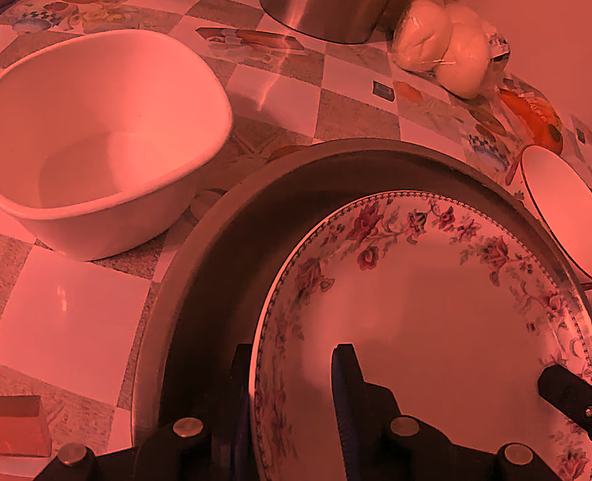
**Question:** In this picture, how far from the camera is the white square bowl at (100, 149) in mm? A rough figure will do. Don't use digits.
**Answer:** one hundred ninety-two millimetres

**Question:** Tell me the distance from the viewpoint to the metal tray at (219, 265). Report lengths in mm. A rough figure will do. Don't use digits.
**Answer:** one hundred nineteen millimetres

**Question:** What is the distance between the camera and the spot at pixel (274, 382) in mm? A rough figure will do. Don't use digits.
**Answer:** one hundred sixteen millimetres

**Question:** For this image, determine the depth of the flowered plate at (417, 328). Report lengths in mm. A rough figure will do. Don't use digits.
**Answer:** one hundred sixty-six millimetres

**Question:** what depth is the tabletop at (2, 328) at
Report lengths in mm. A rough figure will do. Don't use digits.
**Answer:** one hundred thirty-one millimetres

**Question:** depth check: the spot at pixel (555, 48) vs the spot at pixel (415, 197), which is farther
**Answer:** the spot at pixel (555, 48)

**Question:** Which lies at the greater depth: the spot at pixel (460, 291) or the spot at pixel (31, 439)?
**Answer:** the spot at pixel (460, 291)

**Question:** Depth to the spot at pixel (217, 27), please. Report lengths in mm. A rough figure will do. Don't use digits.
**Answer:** two hundred ninety millimetres

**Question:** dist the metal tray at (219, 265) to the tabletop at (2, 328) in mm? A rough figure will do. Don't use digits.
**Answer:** one hundred thirteen millimetres

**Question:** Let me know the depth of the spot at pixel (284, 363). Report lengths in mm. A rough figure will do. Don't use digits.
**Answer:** one hundred twenty-nine millimetres

